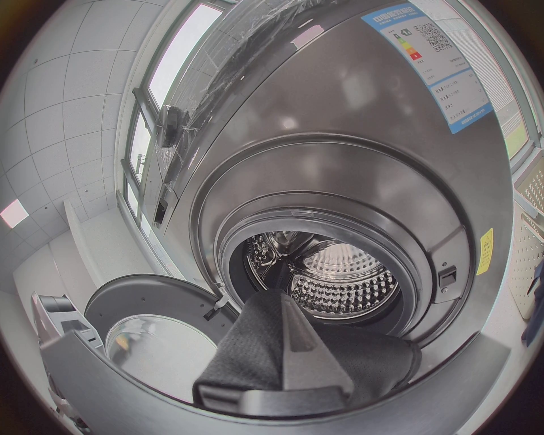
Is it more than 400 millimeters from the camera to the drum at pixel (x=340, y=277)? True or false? true
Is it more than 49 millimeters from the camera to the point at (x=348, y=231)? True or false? true
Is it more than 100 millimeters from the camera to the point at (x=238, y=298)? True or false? true
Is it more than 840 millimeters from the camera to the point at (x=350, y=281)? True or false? false
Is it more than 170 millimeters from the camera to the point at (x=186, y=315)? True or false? true
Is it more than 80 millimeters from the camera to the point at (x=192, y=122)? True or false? true
